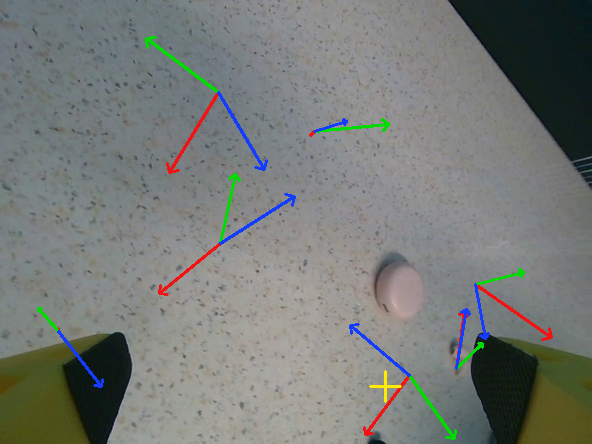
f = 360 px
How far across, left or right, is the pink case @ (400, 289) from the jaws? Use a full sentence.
To be in line with the pink case @ (400, 289), the fingertips should slide 0.083 metres to the right.
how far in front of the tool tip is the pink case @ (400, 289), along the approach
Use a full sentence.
Moving straight along its axis, the tool tip reaches the level of the pink case @ (400, 289) after 0.177 metres.
